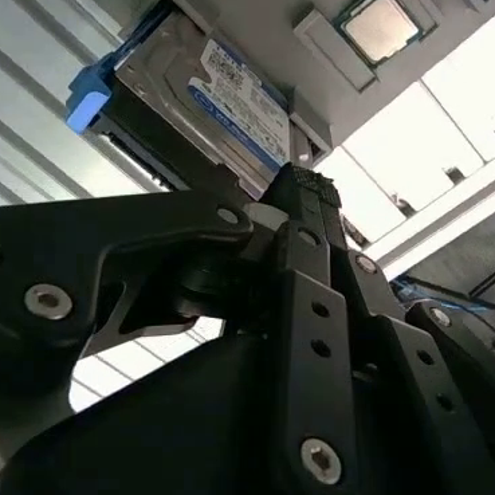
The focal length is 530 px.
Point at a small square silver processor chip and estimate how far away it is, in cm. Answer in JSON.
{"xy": [378, 24], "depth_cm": 29.0}
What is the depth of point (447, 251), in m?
1.382
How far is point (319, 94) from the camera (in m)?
0.319
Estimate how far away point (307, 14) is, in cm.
28.9
